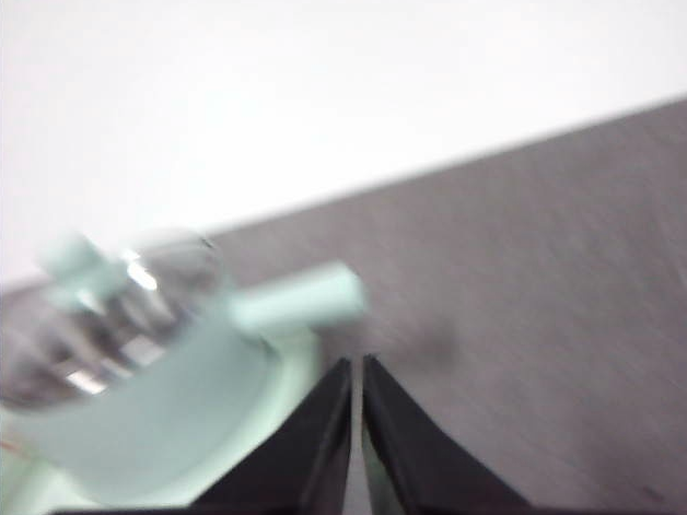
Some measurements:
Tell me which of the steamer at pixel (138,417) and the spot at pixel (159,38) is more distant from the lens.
Farther: the spot at pixel (159,38)
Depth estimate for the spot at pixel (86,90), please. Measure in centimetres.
Somewhere near 74.3 centimetres.
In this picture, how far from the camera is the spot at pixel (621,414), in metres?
The spot at pixel (621,414) sits about 0.290 metres away.
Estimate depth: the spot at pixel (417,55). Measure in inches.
26.3 inches, roughly.
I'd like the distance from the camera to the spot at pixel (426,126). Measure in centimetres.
71.4 centimetres or so.
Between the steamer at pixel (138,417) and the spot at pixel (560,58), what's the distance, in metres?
Straight line: 0.651 metres.
